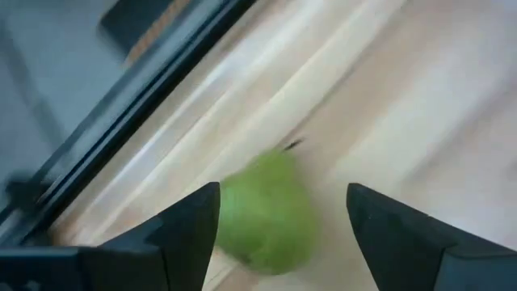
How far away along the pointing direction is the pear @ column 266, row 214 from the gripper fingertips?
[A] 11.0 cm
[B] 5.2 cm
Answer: [B]
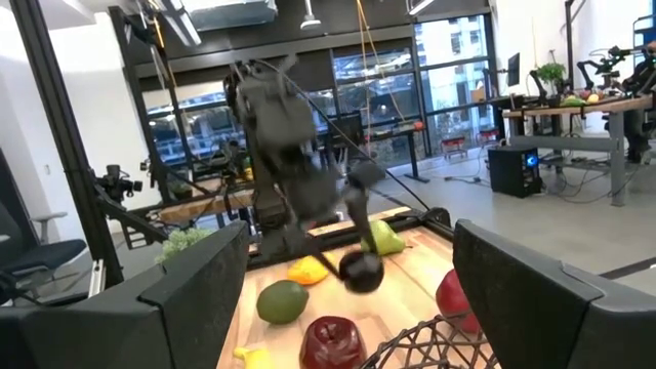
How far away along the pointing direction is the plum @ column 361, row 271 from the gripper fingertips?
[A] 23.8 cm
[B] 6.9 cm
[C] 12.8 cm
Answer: [A]
